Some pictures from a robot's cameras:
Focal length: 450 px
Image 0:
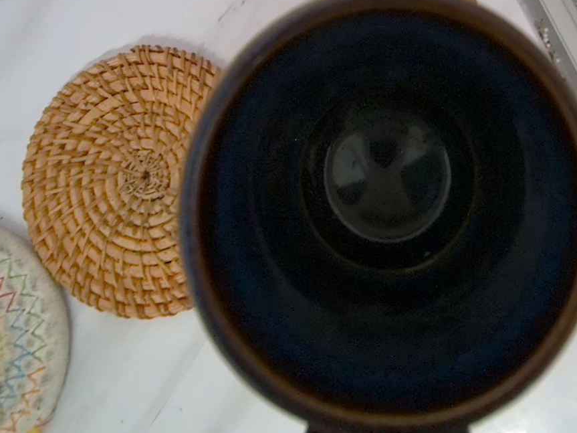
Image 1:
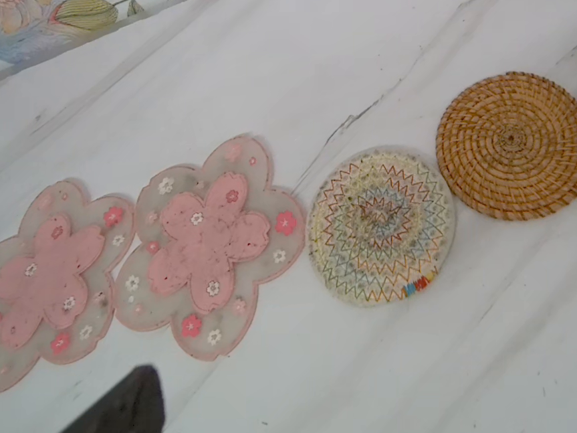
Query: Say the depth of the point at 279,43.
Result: Approx. 16.2 inches.
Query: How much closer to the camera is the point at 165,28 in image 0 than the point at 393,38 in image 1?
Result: 6.1 inches.
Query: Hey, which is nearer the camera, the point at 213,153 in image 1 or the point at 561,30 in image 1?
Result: The point at 561,30 in image 1.
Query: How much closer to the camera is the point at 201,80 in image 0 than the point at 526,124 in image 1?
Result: 3.4 inches.
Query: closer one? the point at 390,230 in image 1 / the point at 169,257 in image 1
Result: The point at 390,230 in image 1.
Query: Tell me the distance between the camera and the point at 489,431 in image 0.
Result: Approx. 7.6 inches.
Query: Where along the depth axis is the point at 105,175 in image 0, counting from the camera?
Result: Approx. 8.3 inches.
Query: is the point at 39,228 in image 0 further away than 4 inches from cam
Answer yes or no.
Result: Yes.
